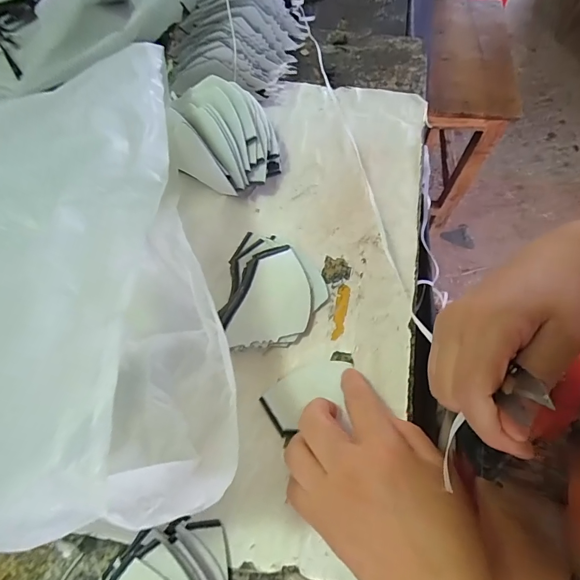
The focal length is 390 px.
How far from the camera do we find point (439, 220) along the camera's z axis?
3.533ft

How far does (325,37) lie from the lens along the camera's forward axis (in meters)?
0.460

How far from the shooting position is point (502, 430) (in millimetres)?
194

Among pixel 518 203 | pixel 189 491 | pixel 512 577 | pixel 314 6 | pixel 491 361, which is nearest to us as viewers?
pixel 189 491

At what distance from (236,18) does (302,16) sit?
5.22 inches

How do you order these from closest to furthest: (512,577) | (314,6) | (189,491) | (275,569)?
1. (189,491)
2. (275,569)
3. (512,577)
4. (314,6)

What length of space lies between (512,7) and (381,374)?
201.3 centimetres

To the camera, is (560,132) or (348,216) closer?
(348,216)

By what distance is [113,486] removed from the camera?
161mm

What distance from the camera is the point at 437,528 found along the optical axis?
200 mm

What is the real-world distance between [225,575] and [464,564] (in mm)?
152

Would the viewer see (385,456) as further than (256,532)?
No

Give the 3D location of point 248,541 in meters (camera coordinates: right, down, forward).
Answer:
(-0.028, 0.171, 0.268)

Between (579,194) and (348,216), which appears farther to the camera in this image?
(579,194)

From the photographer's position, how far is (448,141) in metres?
1.075

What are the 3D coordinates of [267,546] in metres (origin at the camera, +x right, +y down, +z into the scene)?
(-0.015, 0.174, 0.268)

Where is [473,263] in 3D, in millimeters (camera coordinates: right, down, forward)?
(538, -77, 1157)

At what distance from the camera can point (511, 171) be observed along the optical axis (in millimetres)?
1300

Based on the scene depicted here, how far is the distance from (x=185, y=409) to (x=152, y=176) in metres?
0.131

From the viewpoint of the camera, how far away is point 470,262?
1.160 metres

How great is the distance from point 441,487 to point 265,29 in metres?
0.411

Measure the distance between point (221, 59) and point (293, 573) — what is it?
0.417 meters

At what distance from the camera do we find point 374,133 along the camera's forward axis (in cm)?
40.4
